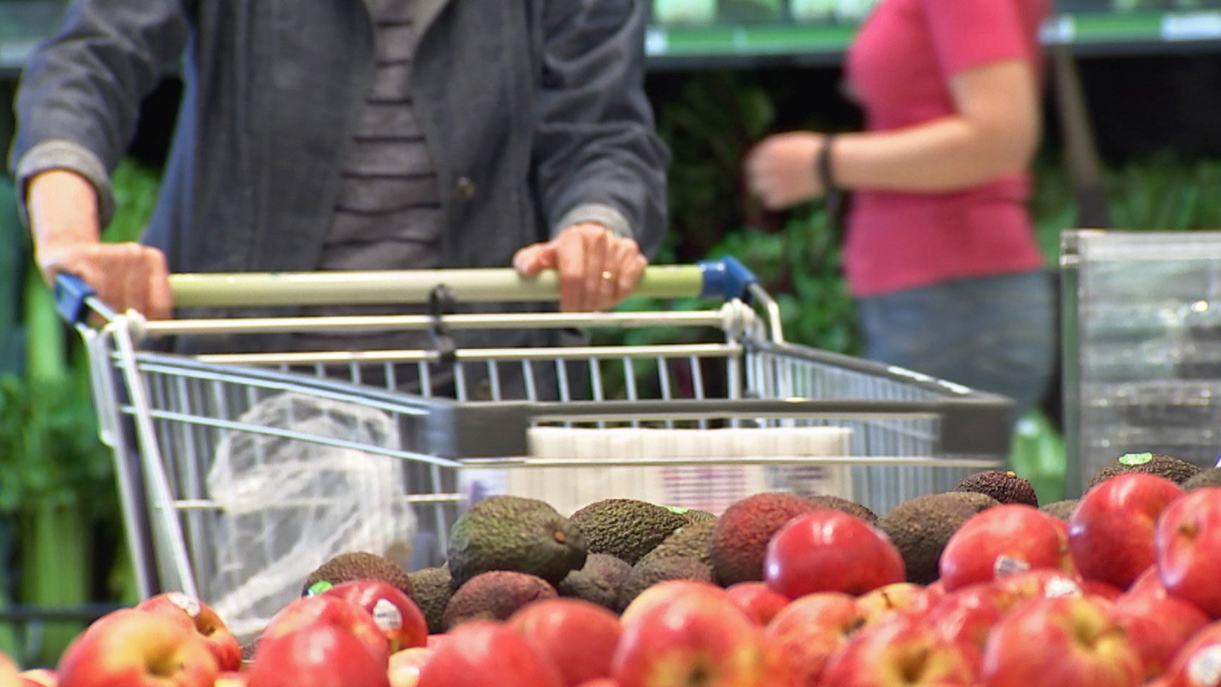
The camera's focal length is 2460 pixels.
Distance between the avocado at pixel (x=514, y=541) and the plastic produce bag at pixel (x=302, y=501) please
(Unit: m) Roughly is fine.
0.4 m
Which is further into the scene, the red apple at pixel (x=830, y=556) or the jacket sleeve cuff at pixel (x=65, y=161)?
the jacket sleeve cuff
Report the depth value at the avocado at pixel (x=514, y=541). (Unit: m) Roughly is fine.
1.5 m
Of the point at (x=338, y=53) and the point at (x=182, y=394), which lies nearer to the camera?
the point at (x=182, y=394)
